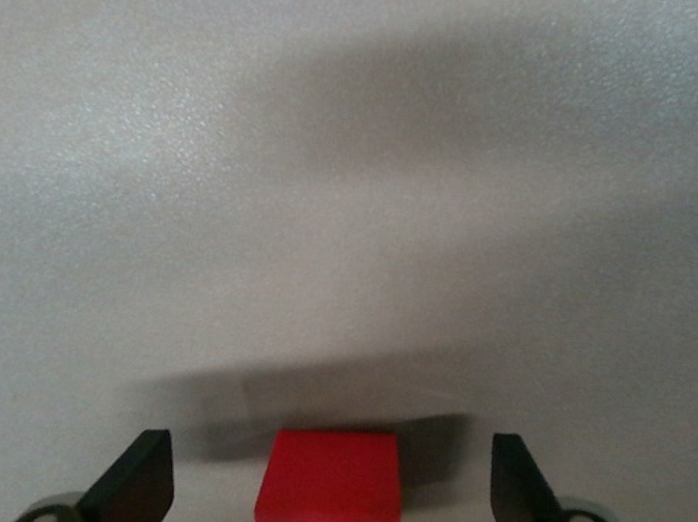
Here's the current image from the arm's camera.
### Is pixel x=464, y=442 less than 300 millimeters from the camera?
Yes.

### What is the distance between the camera and pixel x=374, y=424 (mm)?
157

### please estimate depth for pixel x=531, y=175
Report lengths in mm.
137

